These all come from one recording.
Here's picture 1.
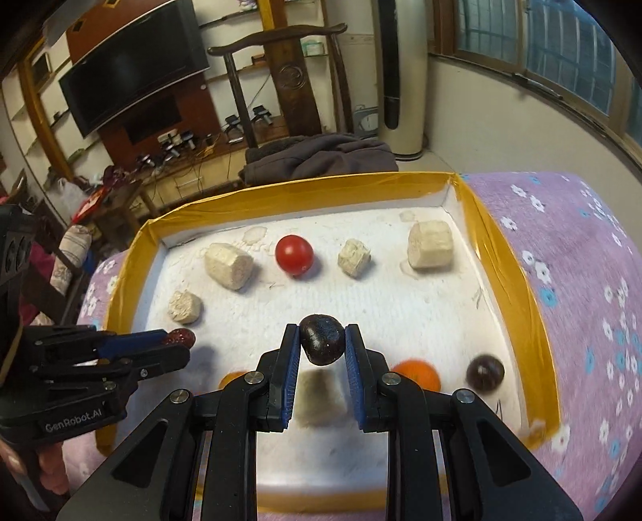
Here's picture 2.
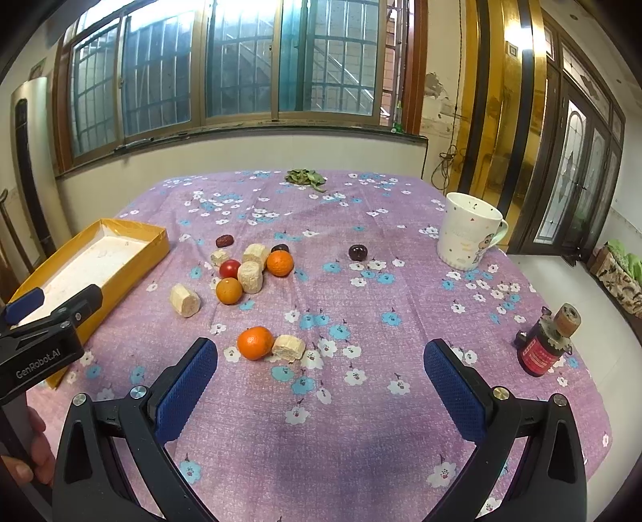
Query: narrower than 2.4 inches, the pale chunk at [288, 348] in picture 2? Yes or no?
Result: Yes
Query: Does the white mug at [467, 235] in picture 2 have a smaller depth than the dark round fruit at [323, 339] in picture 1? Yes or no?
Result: No
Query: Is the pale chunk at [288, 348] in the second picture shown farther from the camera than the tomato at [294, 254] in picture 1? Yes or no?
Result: Yes
